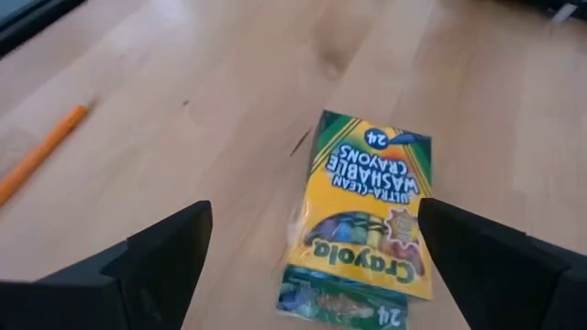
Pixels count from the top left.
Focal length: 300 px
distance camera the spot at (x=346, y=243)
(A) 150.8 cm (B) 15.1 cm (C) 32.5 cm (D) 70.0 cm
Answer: (B) 15.1 cm
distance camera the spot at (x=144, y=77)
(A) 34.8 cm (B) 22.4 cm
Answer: (B) 22.4 cm
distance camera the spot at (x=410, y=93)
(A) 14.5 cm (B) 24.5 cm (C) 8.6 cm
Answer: (B) 24.5 cm
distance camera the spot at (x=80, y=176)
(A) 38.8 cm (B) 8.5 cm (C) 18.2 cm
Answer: (C) 18.2 cm
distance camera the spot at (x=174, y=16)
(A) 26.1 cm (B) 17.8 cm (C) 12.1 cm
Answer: (A) 26.1 cm
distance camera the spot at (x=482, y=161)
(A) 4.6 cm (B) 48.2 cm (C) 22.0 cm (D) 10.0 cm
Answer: (C) 22.0 cm
